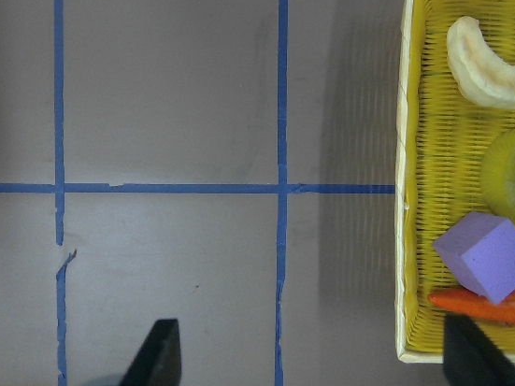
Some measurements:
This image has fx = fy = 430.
Should the arm shift up or down, in the image from its camera, to be aimed at the tape?
Answer: up
Estimate how far the tape sits to the left or right of the gripper tips.
Answer: right: 209 mm
What forward distance along the gripper's pointing direction separates the fingertips from the tape?
Answer: about 273 mm
